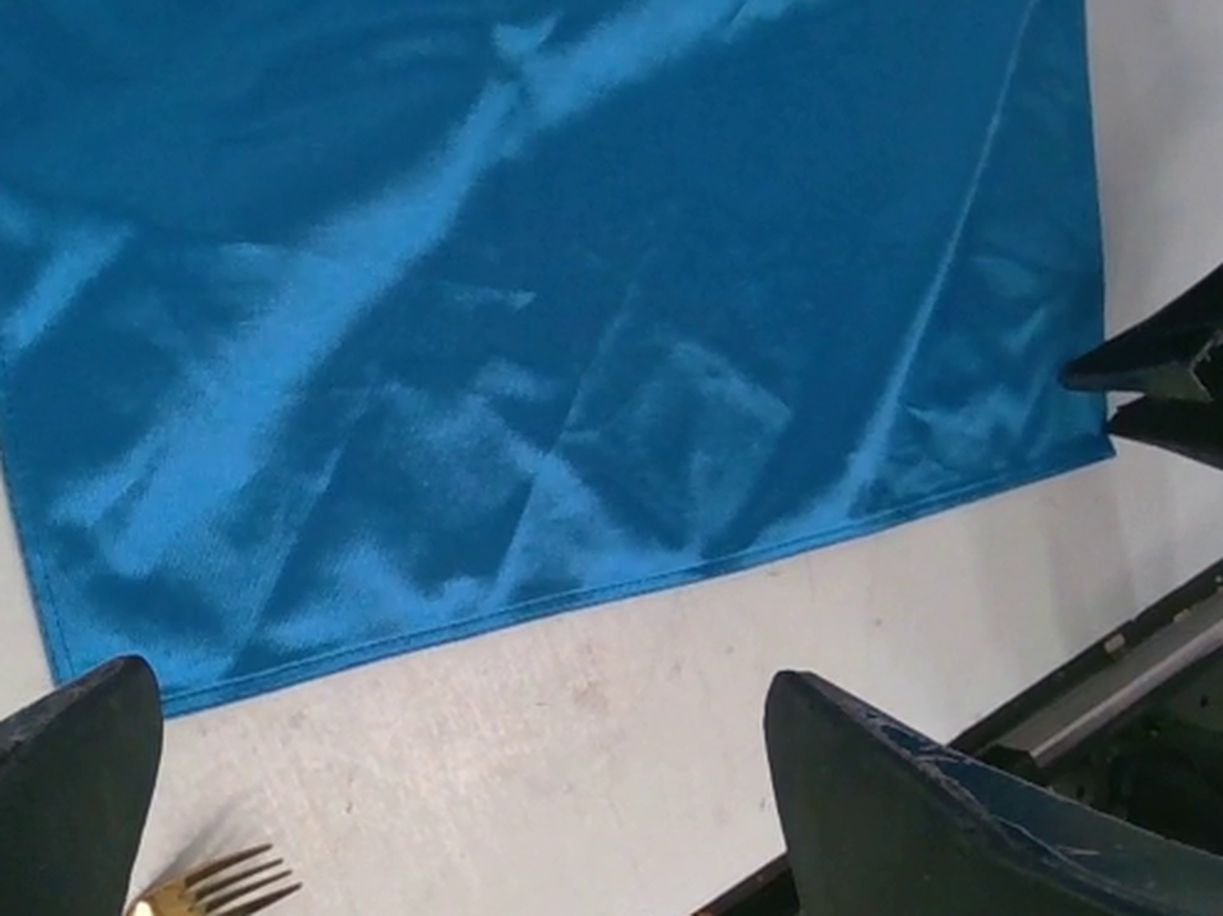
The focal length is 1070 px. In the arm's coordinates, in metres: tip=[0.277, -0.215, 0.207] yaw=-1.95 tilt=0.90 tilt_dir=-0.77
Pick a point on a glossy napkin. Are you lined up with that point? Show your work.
Glossy napkin: at (526, 288)
Spot straight below the gripper: (183, 581)
Gap right in the image ~ 0.117 m
Gap up in the image ~ 0.097 m
Image right, in the arm's axes = (cos(yaw), sin(yaw)) = (cos(-1.95), sin(-1.95)) = (-0.370, -0.929)
Image up, in the arm's axes = (-sin(yaw), cos(yaw)) = (0.929, -0.370)
Move = gap right * image right + gap up * image up = 0.117 * (-0.370, -0.929) + 0.097 * (0.929, -0.370) = (0.047, -0.145) m
Target = tip + move = (0.277, -0.215) + (0.047, -0.145) = (0.324, -0.360) m
Distance to move = sqrt(0.047**2 + (-0.145)**2) = 0.152 m
Lined up (within 0.02 m)? 0.152 >= 0.02, so no
